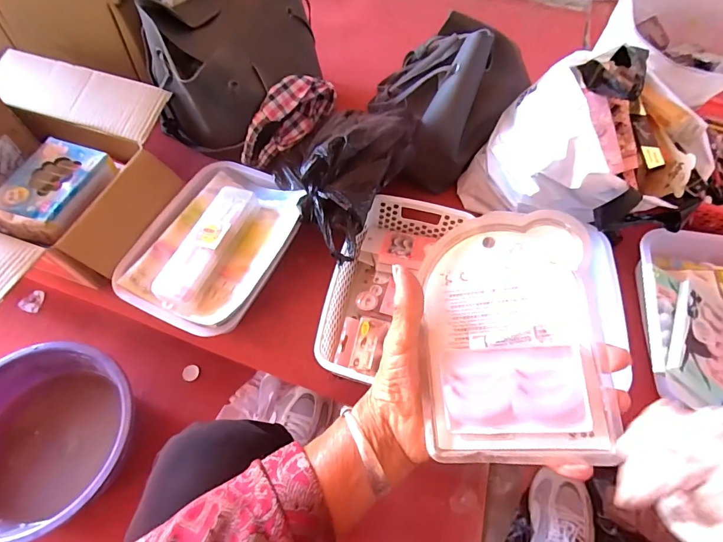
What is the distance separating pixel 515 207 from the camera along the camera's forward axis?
67.1cm

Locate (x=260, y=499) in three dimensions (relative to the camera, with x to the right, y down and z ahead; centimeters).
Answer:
(-6.0, 13.5, 23.8)

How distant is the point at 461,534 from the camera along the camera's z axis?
2.122 feet

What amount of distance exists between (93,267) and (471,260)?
62.5 centimetres

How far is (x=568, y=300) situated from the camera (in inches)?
9.49

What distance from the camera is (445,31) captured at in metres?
0.753

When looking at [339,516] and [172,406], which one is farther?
[172,406]

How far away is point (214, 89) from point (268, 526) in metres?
0.598

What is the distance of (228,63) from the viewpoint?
0.632 m

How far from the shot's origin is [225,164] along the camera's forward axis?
0.704m

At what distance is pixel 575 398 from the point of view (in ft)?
0.735

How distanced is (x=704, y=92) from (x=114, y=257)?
962mm

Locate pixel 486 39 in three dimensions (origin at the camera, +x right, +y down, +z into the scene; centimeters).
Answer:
(19.4, -35.8, 62.4)

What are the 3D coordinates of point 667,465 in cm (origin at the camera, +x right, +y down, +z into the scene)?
(13.4, 8.6, 17.7)

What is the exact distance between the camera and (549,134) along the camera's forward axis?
1.884 ft

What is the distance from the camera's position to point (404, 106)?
71.9 cm

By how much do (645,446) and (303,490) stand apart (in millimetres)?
181

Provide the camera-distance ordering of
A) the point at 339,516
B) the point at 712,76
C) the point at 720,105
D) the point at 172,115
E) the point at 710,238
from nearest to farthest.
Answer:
1. the point at 339,516
2. the point at 712,76
3. the point at 710,238
4. the point at 172,115
5. the point at 720,105

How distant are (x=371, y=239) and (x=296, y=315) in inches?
7.41

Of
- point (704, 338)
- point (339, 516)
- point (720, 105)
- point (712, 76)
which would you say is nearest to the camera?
point (339, 516)

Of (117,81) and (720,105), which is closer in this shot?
(117,81)

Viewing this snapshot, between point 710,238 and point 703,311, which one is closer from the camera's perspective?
point 703,311

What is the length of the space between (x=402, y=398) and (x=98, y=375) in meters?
0.702
